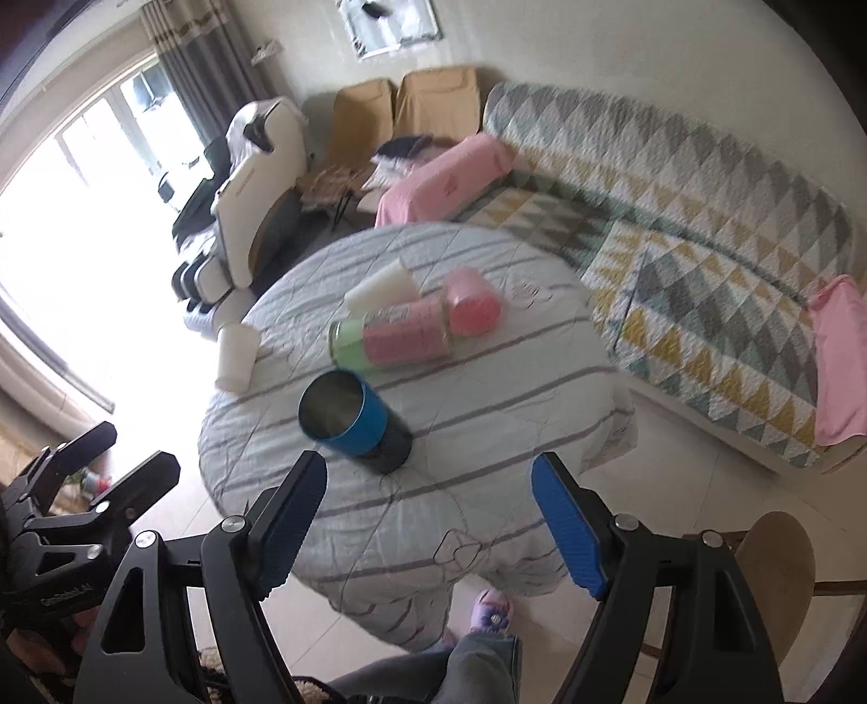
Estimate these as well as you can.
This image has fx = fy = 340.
If a robot used the pink cup at (474, 304)'s position as its estimate of where the white paper cup at (236, 338) is, which way would that estimate be off in the image, left or right?
[1] right
[2] left
[1]
To help someone find the white paper cup at (236, 338), should I tell them to look right of the pink cup at (474, 304) in the image?
[1] no
[2] yes
[1]
